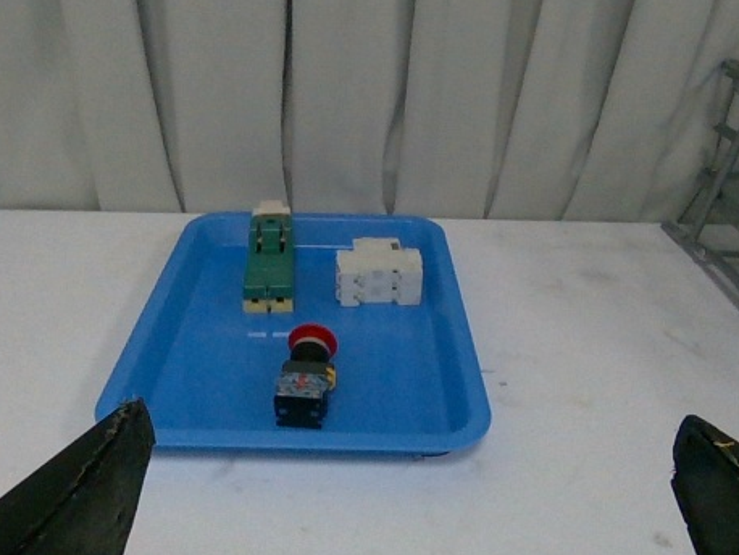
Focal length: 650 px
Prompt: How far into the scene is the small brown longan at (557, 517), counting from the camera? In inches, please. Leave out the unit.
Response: No small brown longan visible

